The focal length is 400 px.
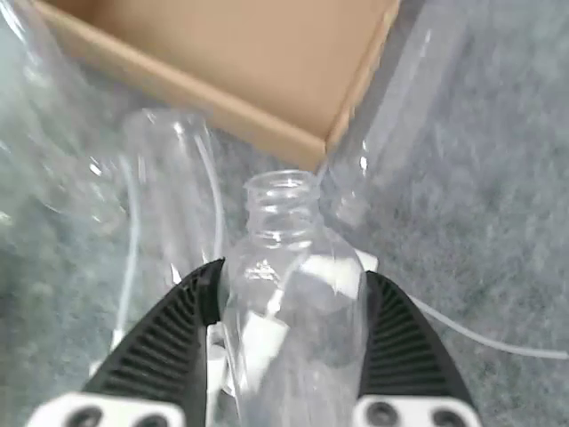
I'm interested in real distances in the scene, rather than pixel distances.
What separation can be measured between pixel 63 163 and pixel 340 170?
0.510 ft

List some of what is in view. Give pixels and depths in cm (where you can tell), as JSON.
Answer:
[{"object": "brown cardboard box", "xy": [249, 52], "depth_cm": 23.1}, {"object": "clear plastic bottle", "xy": [283, 200]}]

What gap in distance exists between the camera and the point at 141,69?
200 mm

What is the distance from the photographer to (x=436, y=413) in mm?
76

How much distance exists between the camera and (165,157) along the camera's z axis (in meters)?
0.23

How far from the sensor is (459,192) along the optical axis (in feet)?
0.75

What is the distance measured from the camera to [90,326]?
0.22 meters

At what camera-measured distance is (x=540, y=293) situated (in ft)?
0.73

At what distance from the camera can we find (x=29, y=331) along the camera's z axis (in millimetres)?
217

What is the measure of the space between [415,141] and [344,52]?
0.215ft

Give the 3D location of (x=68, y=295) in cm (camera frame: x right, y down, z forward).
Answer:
(-12.2, 4.4, 21.9)

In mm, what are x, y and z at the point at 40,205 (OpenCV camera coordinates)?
(-140, -5, 223)

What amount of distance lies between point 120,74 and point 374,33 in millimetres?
145

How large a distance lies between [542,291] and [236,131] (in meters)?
0.19

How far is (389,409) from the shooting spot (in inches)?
2.99
